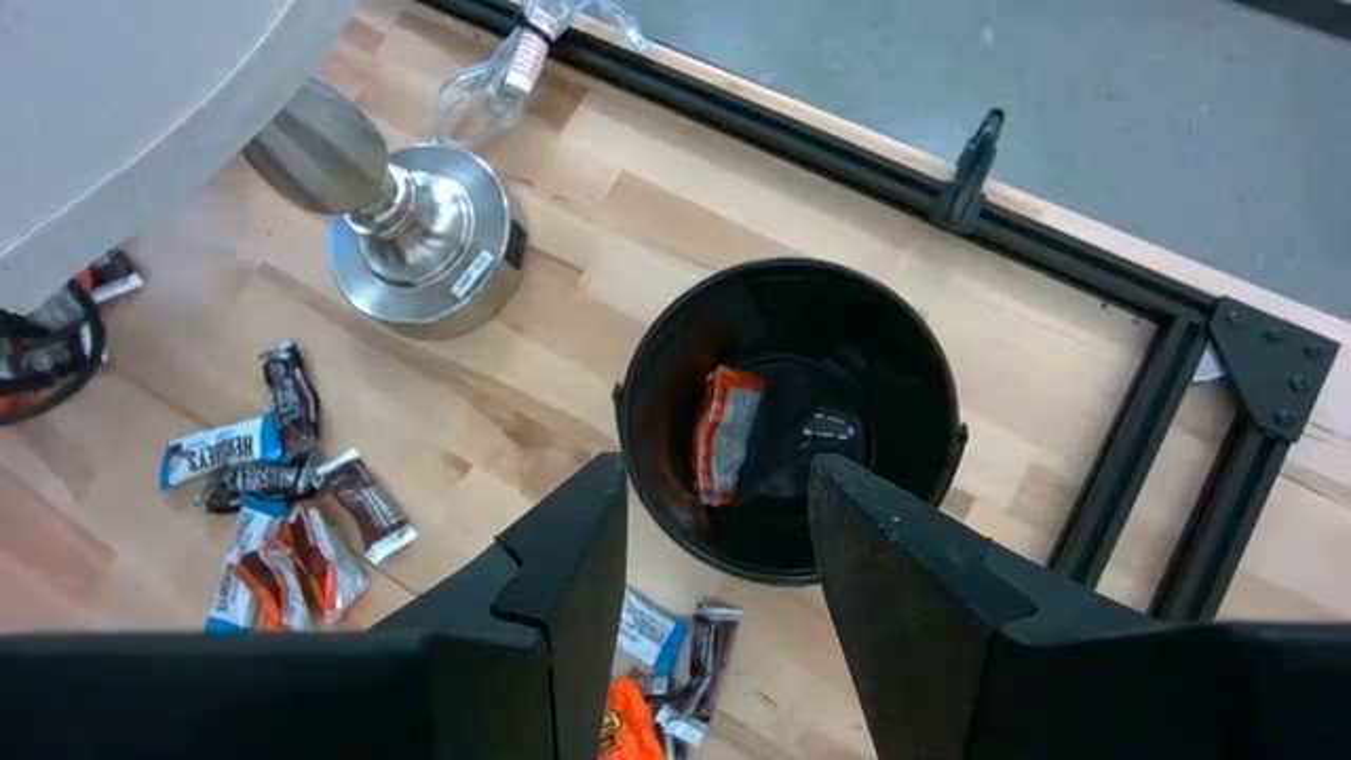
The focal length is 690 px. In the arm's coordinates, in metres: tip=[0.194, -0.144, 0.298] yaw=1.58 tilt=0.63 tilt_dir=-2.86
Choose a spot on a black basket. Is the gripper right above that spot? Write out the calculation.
Black basket: at (792, 423)
Spot straight below the gripper: (793, 533)
Gap right in the image ≈ 0.003 m
Gap up in the image ≈ 0.065 m
Image right, in the arm's axes = (cos(yaw), sin(yaw)) = (cos(1.58), sin(1.58)) = (-0.009, 1.000)
Image up, in the arm's axes = (-sin(yaw), cos(yaw)) = (-1.000, -0.009)
Move = gap right × image right + gap up × image up = 0.003 × (-0.009, 1.000) + 0.065 × (-1.000, -0.009) = (-0.065, 0.002) m
Goal = tip + move = (0.194, -0.144) + (-0.065, 0.002) = (0.129, -0.142) m
Length of the move = √((-0.065)² + 0.002²) = 0.065 m
Lined up (within 0.02 m)? 0.065 ≥ 0.02, so no
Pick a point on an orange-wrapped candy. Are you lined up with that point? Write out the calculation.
Orange-wrapped candy: at (727, 431)
Spot straight below the gripper: (793, 533)
Gap right in the image ≈ -0.035 m
Gap up in the image ≈ 0.058 m
Image right, in the arm's axes = (cos(yaw), sin(yaw)) = (cos(1.58), sin(1.58)) = (-0.009, 1.000)
Image up, in the arm's axes = (-sin(yaw), cos(yaw)) = (-1.000, -0.009)
Move = gap right × image right + gap up × image up = -0.035 × (-0.009, 1.000) + 0.058 × (-1.000, -0.009) = (-0.058, -0.036) m
Goal = tip + move = (0.194, -0.144) + (-0.058, -0.036) = (0.136, -0.180) m
Length of the move = √((-0.058)² + (-0.036)²) = 0.068 m
Lined up (within 0.02 m)? 0.068 ≥ 0.02, so no
